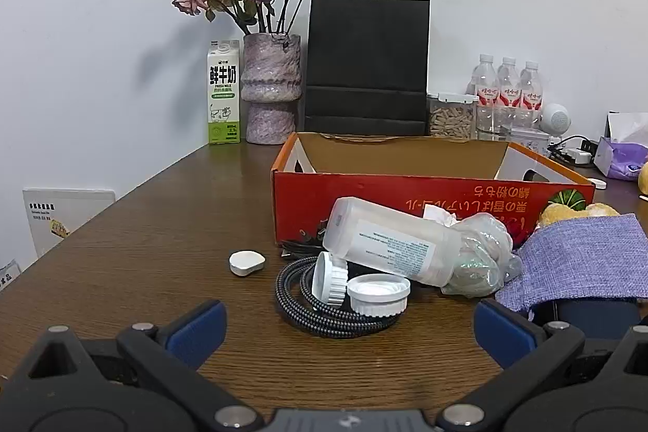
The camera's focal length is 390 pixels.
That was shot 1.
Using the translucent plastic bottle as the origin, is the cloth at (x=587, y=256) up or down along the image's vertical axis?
down

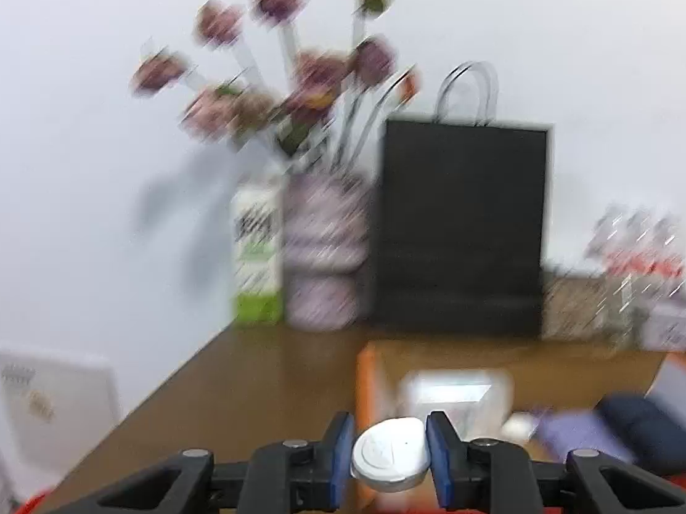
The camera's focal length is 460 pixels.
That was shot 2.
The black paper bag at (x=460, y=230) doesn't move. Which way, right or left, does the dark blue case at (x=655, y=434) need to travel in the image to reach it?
left

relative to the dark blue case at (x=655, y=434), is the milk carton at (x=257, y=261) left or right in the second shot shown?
left

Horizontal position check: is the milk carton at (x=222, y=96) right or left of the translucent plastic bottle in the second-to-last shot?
left

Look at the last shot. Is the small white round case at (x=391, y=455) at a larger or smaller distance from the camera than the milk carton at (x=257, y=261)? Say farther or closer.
closer

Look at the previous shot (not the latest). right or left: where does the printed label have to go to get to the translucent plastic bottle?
right

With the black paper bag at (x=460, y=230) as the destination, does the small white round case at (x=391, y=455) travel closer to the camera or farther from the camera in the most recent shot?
farther

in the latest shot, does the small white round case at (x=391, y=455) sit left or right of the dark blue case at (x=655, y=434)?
left

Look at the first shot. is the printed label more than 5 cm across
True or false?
false

